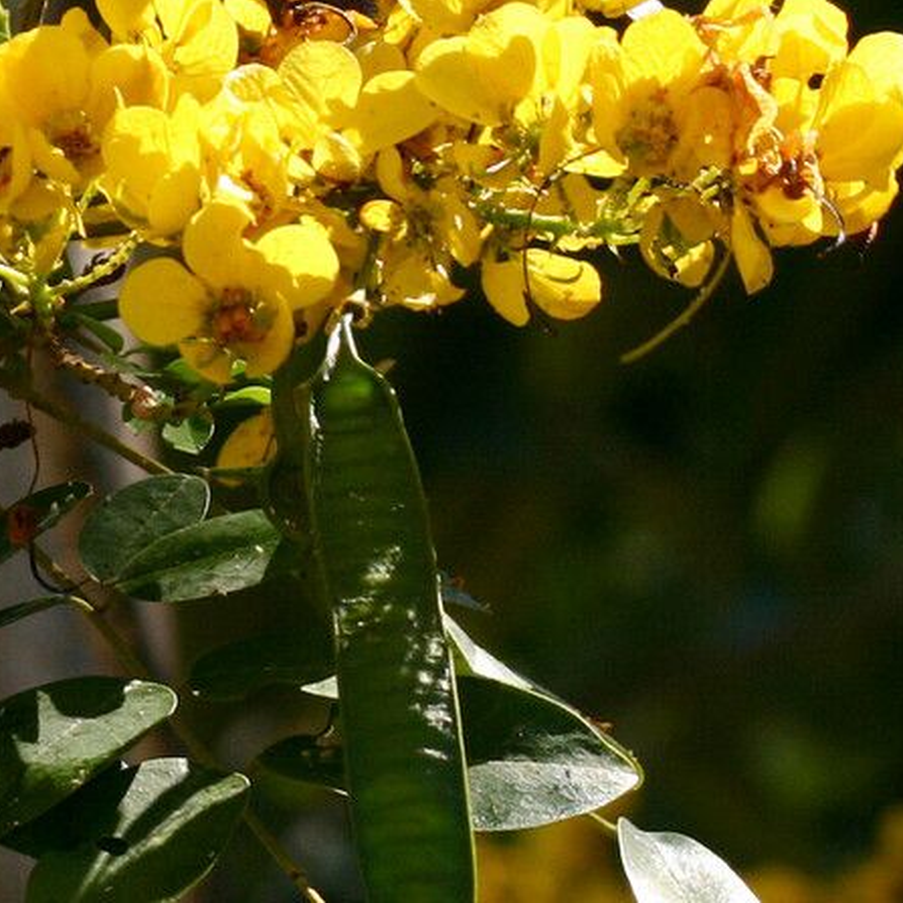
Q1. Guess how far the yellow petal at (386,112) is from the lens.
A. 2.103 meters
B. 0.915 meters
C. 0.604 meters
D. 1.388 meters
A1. C

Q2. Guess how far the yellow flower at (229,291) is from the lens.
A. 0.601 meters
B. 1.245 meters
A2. A

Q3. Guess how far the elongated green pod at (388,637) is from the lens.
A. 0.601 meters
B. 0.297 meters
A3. A

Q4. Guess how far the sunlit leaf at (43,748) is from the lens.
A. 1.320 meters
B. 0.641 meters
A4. B

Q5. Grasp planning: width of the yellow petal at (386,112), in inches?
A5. 0.5 inches

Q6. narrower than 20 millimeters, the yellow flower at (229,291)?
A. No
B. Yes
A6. A

